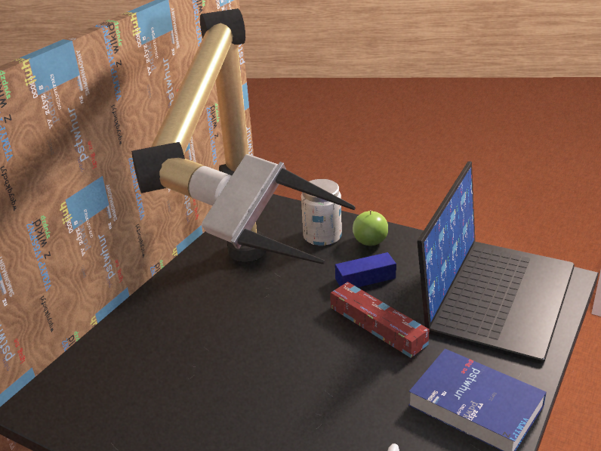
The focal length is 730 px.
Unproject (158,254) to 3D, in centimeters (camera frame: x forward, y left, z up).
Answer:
(149.1, 29.0, -6.0)

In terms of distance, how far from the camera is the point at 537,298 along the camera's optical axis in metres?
1.349

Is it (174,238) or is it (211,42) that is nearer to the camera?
(211,42)

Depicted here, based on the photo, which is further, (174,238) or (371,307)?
(174,238)

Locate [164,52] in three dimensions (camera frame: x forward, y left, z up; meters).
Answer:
(1.361, 0.255, 0.324)

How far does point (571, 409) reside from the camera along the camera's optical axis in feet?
7.481

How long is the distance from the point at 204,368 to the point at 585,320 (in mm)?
1821

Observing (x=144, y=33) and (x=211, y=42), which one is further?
(x=144, y=33)

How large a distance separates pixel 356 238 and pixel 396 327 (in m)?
0.307

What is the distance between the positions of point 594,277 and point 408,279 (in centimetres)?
35.9

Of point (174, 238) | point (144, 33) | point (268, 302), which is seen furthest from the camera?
point (174, 238)

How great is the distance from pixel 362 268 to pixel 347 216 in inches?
10.04

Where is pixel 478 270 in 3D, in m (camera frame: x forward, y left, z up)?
(1.427, -0.349, -0.089)

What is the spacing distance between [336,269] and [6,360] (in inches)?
24.23

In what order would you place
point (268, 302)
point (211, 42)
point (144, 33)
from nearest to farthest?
1. point (211, 42)
2. point (144, 33)
3. point (268, 302)

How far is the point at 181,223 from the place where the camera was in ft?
5.037

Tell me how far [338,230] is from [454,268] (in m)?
0.270

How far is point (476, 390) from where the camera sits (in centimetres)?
113.5

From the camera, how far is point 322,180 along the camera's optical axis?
153.7 cm

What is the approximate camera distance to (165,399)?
1197 mm

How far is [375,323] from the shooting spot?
1.285 metres

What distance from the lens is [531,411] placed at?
109.5 centimetres

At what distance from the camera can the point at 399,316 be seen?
4.216 ft
